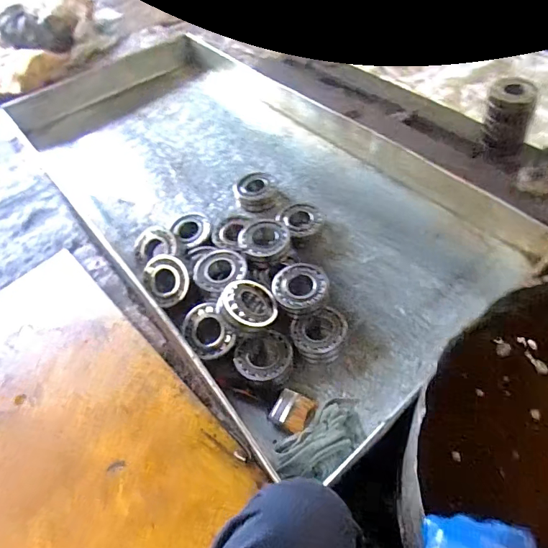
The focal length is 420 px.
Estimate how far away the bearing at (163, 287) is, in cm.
93.5
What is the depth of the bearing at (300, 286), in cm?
89.0
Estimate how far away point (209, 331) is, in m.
0.839
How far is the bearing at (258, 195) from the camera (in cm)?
112.9
